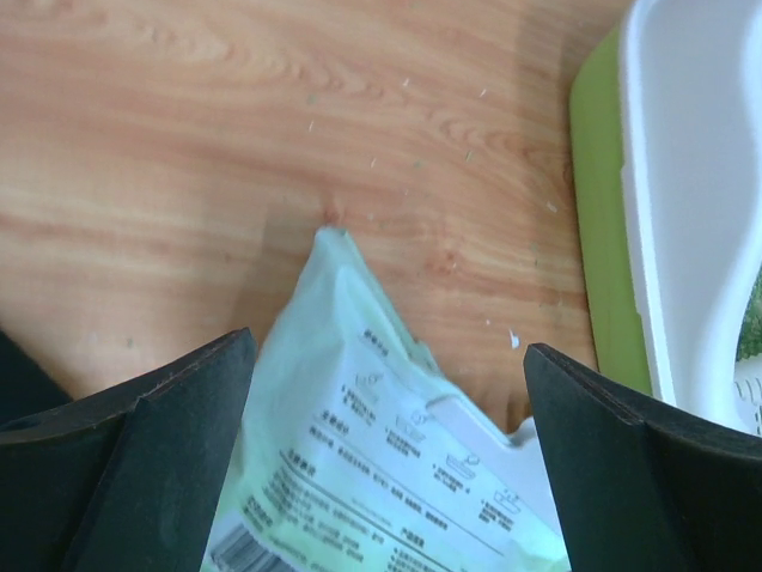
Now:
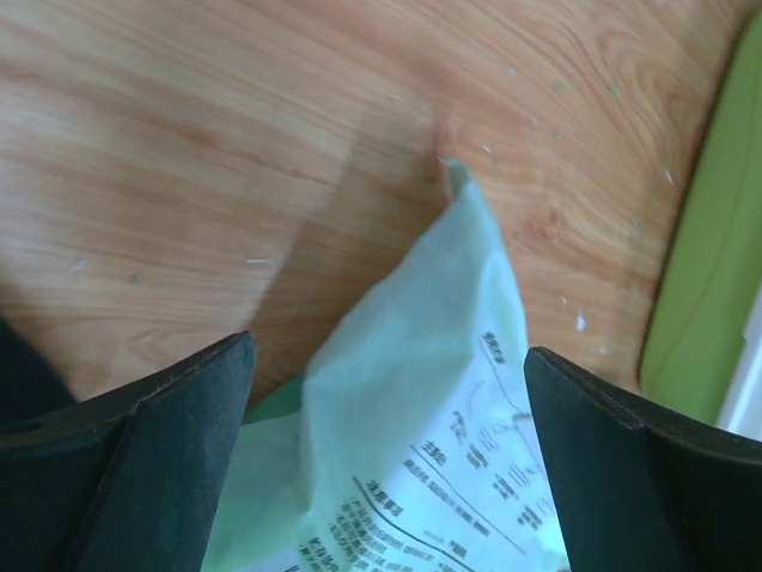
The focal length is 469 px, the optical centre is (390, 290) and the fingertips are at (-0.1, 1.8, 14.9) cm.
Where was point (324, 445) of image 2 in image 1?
[255, 426]
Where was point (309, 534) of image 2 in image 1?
[246, 494]
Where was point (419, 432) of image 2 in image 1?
[317, 405]
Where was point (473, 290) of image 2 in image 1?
[331, 297]
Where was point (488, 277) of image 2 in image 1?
[344, 286]
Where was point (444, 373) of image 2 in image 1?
[328, 359]
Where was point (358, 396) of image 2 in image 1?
[276, 389]
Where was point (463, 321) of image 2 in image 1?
[330, 319]
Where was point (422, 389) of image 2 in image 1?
[318, 375]
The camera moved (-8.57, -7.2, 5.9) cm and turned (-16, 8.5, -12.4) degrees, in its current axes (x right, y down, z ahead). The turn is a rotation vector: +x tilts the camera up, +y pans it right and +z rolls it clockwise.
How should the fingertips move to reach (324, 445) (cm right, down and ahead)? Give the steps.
Same point in image 1: (255, 426)
Lens distortion: small
With the camera's turn undone = (255, 426) rotated by (16, -8.5, 12.4) degrees = (169, 256)
Parallax in y = 256 - 445 = -189 px
Pixels from centre = 256 - 290 = -34 px
Depth = (focal length × move down - pixels from centre × move ahead) / parallax = (469 × (-7.2) - (-34) × 5.9) / (-189) = (-3376.8 - (-200.6)) / (-189) = -3176.2 / (-189) = 16.8 cm
Right of the camera = (x - centre x) × depth / focal length = (324 - 390) × 16.8 / 469 = -2.4 cm
Down from the camera = (y - centre y) × depth / focal length = (445 - 290) × 16.8 / 469 = 5.6 cm
From the fingertips = (right, down, depth) - fingertips = (-2.4, 5.6, 16.8) - (-0.1, 1.8, 14.9) = (-2.3, 3.8, 1.9) cm
Between the fingers? no
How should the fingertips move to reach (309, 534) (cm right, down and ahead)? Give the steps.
Same point in image 1: (246, 494)
Lens distortion: small
With the camera's turn undone = (246, 494) rotated by (16, -8.5, 12.4) degrees = (152, 318)
Parallax in y = 318 - 534 = -216 px
Pixels from centre = 318 - 290 = 28 px
Depth = (focal length × move down - pixels from centre × move ahead) / parallax = (469 × (-7.2) - 28 × 5.9) / (-216) = (-3376.8 - 165.2) / (-216) = -3542 / (-216) = 16.4 cm
Right of the camera = (x - centre x) × depth / focal length = (309 - 390) × 16.4 / 469 = -2.8 cm
Down from the camera = (y - centre y) × depth / focal length = (534 - 290) × 16.4 / 469 = 8.5 cm
From the fingertips = (right, down, depth) - fingertips = (-2.8, 8.5, 16.4) - (-0.1, 1.8, 14.9) = (-2.7, 6.7, 1.5) cm
Between the fingers? no
